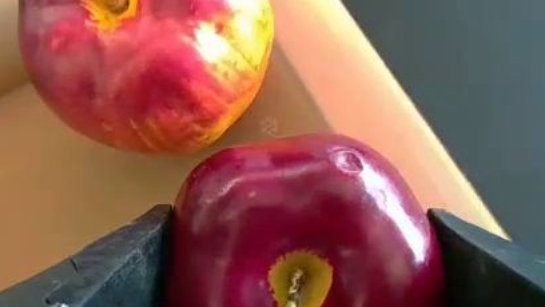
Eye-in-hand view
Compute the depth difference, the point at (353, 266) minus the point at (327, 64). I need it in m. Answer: -0.047 metres
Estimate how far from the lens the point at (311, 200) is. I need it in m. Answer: 0.088 metres
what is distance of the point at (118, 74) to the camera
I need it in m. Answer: 0.110 metres
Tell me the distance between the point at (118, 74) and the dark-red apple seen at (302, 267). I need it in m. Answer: 0.067 metres
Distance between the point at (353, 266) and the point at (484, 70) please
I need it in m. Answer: 0.144 metres
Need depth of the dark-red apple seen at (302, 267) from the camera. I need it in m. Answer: 0.089 metres
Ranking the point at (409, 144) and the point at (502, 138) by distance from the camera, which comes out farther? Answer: the point at (502, 138)
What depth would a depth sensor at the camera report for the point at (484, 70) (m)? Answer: 0.193 metres
